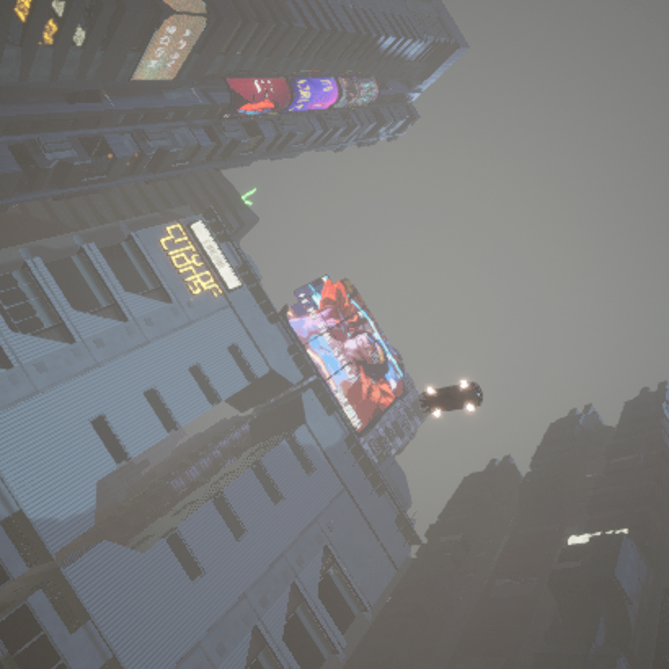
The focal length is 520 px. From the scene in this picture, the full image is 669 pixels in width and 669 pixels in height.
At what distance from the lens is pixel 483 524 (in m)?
76.8

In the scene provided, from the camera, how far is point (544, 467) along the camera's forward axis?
79.2 meters

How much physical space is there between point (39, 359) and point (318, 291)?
125 feet

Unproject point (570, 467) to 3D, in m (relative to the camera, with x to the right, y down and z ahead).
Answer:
(32.43, 18.73, 74.33)

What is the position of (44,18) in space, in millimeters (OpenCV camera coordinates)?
(-22834, -24641, 40720)

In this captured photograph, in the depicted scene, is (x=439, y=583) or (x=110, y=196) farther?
(x=110, y=196)

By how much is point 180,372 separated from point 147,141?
1005 inches

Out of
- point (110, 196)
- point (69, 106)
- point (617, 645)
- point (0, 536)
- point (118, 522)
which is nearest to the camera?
point (0, 536)

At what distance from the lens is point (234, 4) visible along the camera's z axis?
5754 centimetres

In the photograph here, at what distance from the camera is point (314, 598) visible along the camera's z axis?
52934 millimetres

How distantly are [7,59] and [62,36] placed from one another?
16.0ft

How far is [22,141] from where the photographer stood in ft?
152

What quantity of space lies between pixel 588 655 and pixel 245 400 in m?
44.9

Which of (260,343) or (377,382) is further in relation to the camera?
(377,382)

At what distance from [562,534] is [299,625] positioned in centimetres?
3512

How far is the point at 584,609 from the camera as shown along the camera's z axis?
1889 inches

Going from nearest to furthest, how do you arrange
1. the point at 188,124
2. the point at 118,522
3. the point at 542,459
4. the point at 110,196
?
1. the point at 188,124
2. the point at 118,522
3. the point at 110,196
4. the point at 542,459

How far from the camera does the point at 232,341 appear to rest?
59691mm

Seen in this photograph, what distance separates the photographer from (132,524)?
69977 mm

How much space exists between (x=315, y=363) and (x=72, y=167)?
35019 mm

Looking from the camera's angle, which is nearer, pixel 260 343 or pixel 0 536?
pixel 0 536

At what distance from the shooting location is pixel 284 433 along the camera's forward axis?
63.7m

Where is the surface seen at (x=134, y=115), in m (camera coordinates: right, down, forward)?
(-21.06, -22.78, 54.44)
